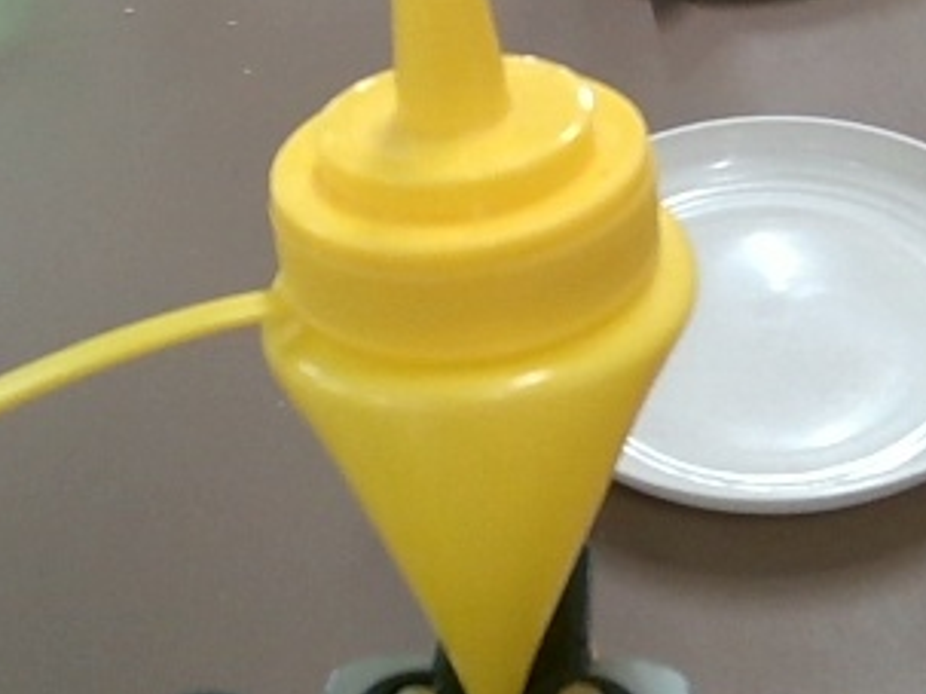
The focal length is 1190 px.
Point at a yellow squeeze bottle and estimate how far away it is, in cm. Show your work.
Position in the image: (487, 264)
Edge pixels: (282, 274), (644, 395)
Apparent size = √((644 − 282)² + (395 − 274)²) = 382 px
Physical size ≈ 3.5 cm
Depth = focal length × physical size ÷ apparent size = 1190 × 3.5 ÷ 382 = 10.9 cm
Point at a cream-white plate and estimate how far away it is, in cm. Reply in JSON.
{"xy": [872, 331], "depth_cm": 41.9}
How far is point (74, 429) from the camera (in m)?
0.43
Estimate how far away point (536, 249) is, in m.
0.10
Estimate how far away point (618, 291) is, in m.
0.11
